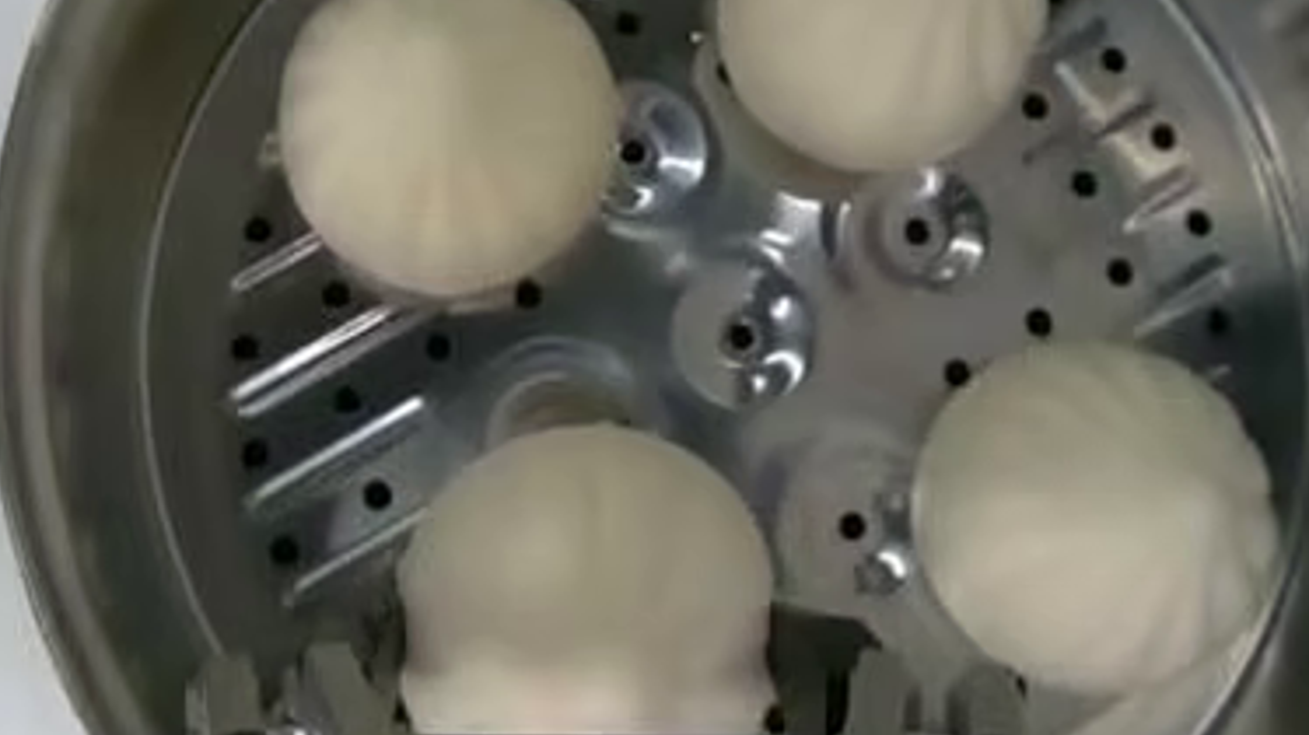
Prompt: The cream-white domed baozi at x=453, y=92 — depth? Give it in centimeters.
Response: roughly 23.4 centimeters

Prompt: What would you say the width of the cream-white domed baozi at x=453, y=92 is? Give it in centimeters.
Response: roughly 7.1 centimeters

